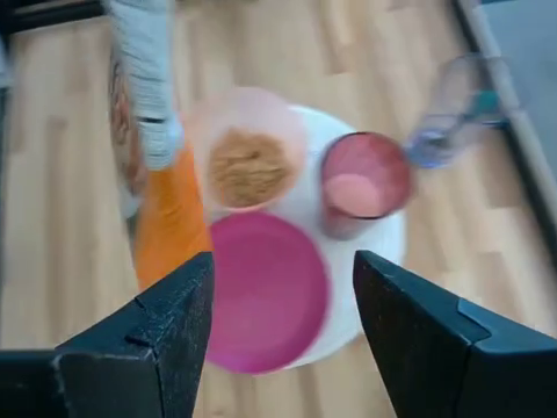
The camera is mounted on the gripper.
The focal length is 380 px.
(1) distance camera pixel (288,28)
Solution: Pixel (288,28) sits about 62 centimetres away.
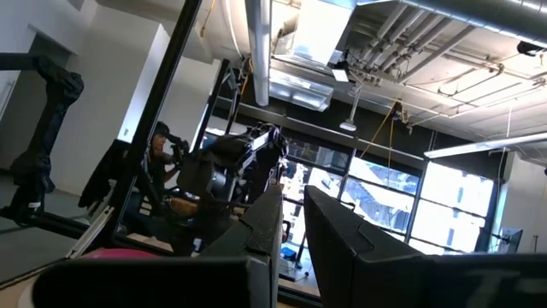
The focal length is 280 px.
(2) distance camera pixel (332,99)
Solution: Pixel (332,99) sits about 462 centimetres away.
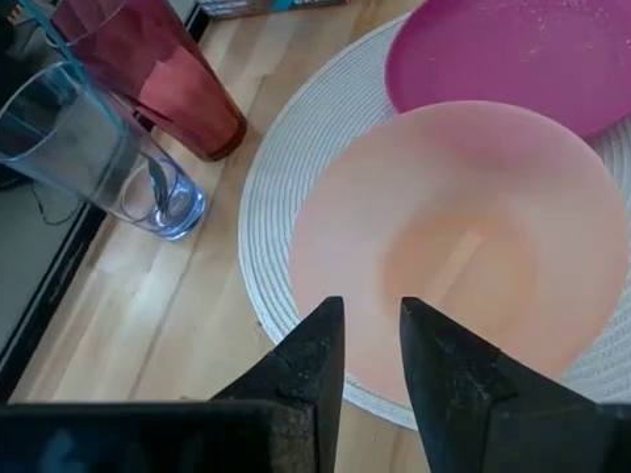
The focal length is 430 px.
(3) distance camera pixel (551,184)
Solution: Pixel (551,184) sits about 23 centimetres away.
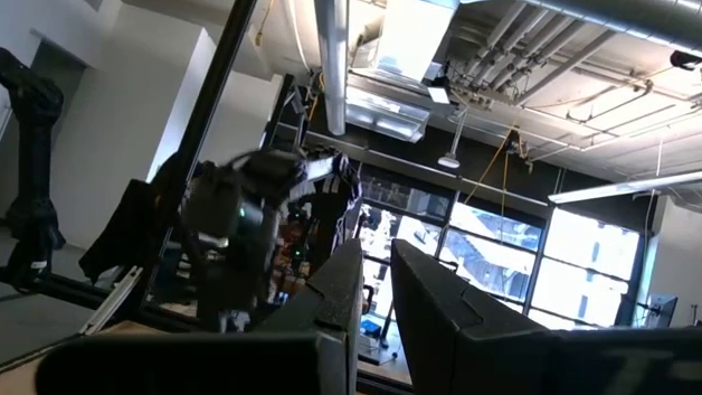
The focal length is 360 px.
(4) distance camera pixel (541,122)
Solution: Pixel (541,122) sits about 370 centimetres away.
